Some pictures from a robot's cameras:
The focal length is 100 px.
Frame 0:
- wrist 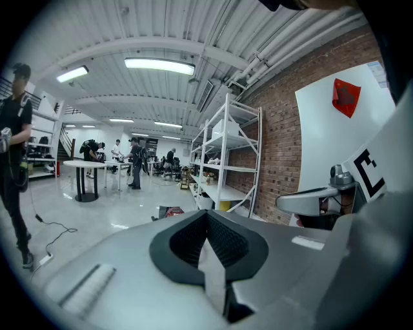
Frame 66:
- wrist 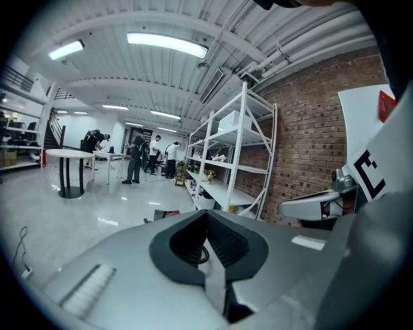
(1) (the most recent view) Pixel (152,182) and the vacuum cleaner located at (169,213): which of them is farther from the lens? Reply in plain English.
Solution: As for pixel (152,182) and the vacuum cleaner located at (169,213), the farther away is pixel (152,182).
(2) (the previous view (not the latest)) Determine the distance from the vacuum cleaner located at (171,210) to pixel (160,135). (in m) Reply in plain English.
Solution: The actual distance between the vacuum cleaner located at (171,210) and pixel (160,135) is close to 4.83 m.
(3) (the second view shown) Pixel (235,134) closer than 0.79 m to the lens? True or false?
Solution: false
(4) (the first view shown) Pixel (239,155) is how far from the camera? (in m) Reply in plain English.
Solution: The camera sees pixel (239,155) at a depth of 1.86 m.
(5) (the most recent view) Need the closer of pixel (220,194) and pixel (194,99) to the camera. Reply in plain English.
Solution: Comparing pixel (220,194) with pixel (194,99), the nearer to the camera is pixel (220,194).
